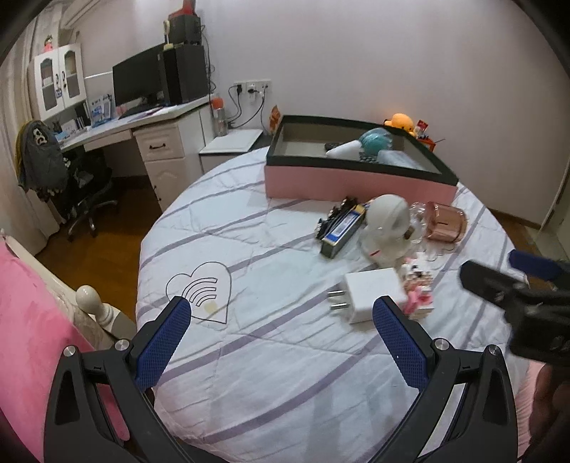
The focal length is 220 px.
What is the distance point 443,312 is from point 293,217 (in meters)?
0.197

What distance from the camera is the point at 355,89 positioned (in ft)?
3.581

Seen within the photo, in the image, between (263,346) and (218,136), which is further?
(218,136)

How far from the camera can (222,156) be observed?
3.754 ft

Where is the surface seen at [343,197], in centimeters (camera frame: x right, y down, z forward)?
(8.5, -5.0, 27.9)

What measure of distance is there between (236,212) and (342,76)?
130.4 centimetres

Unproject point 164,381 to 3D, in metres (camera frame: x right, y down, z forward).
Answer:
(-0.089, 0.114, 0.124)

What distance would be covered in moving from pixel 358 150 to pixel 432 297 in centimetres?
21.8

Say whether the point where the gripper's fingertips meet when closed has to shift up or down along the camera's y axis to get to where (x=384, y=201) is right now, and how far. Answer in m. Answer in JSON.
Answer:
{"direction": "up", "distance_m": 0.064}

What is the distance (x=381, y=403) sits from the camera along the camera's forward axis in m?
0.107

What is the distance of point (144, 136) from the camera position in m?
0.919

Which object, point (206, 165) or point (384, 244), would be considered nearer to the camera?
point (384, 244)

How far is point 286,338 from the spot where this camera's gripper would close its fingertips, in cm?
4.9

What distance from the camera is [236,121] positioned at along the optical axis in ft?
4.431

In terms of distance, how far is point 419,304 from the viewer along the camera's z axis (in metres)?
0.141

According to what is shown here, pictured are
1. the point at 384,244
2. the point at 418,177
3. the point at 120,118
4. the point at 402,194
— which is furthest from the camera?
the point at 120,118

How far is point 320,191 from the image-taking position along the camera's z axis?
279 millimetres

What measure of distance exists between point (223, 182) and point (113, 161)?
2182 mm

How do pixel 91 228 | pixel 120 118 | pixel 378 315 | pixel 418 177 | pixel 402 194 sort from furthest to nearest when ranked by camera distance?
pixel 91 228 > pixel 120 118 > pixel 402 194 > pixel 418 177 > pixel 378 315

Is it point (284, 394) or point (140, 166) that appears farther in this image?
point (140, 166)

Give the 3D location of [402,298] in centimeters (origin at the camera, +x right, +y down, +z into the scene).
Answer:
(10.0, 5.2, 15.3)

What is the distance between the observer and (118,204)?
155.1 centimetres

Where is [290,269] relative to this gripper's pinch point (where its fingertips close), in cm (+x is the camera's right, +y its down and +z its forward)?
(1.0, -0.3, 7.1)

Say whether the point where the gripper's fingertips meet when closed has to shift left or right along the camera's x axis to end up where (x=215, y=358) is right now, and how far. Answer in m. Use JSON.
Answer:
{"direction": "left", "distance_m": 0.047}

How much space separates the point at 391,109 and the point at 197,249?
147.8 centimetres

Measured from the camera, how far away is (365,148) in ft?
1.238

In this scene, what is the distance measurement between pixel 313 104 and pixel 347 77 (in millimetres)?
292
